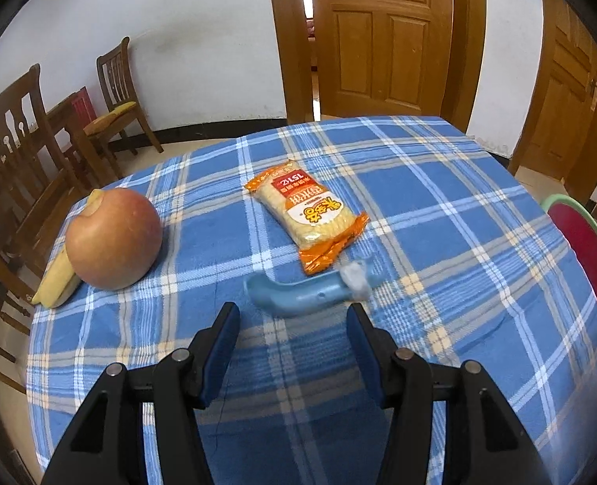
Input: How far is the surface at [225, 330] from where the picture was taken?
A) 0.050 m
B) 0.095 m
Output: B
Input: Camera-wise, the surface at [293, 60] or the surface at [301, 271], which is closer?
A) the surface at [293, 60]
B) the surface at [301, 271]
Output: B
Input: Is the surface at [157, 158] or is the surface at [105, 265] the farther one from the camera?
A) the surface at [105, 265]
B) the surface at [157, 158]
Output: B
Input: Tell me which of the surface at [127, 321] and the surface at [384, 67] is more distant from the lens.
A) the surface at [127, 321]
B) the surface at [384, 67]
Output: B
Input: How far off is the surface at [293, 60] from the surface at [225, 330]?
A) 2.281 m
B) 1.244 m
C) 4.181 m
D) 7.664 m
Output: B
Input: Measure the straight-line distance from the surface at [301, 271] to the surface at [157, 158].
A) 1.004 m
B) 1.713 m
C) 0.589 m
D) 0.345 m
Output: B
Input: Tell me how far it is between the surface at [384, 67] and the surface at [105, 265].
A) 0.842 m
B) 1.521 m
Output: B
